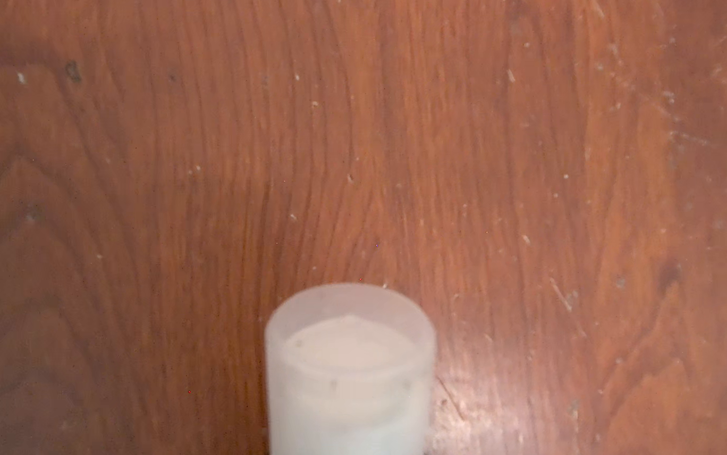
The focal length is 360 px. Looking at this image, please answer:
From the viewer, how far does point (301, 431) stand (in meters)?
0.061

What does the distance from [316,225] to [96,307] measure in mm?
60

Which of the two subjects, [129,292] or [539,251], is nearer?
[129,292]

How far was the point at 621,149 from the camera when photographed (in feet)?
0.399

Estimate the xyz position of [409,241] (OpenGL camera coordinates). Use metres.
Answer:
(0.013, -0.004, -0.106)

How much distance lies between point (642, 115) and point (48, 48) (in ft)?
0.577

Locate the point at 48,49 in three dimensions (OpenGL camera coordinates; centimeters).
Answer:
(-8.1, 4.3, -8.9)

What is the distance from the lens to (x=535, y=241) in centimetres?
11.4

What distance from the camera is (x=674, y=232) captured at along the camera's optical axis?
0.124 m

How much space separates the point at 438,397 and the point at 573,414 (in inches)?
1.78

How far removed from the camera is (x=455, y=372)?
4.19 inches

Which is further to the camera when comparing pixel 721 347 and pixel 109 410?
pixel 721 347

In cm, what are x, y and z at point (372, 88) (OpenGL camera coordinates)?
(0.2, 3.7, -10.6)

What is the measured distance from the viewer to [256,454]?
0.094 metres

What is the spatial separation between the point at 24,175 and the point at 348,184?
83mm

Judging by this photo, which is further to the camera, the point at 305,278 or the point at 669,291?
the point at 669,291

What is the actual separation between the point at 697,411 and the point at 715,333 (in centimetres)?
2.5

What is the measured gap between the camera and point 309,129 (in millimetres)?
101

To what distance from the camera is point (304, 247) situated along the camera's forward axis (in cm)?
9.9

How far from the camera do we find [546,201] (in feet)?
0.378
